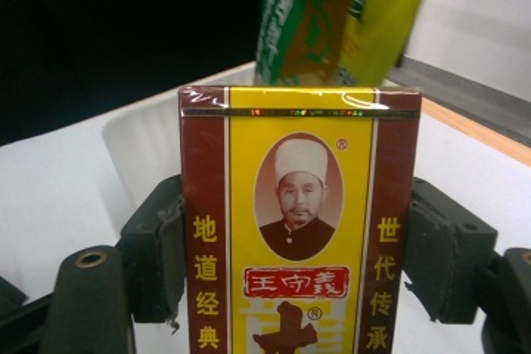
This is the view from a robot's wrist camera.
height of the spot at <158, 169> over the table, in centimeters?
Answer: 2.9 centimeters
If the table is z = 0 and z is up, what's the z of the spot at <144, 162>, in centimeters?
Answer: 4.5 centimeters
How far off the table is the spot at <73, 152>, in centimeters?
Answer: 0.0 centimeters
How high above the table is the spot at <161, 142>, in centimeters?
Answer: 5.5 centimeters
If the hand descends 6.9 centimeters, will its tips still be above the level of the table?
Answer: Yes
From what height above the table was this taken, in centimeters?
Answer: 23.7 centimeters
